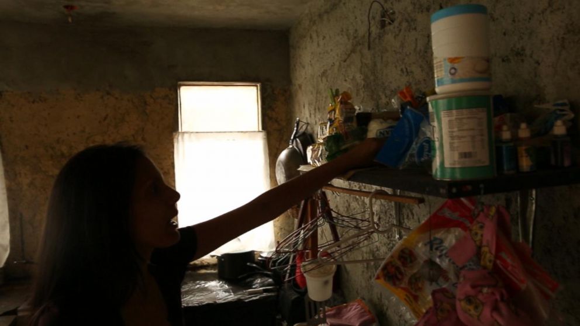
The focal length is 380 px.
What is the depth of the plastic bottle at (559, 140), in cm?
64.5
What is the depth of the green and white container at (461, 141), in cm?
58.3
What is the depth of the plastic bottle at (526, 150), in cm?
62.9
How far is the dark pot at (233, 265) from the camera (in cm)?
247.3
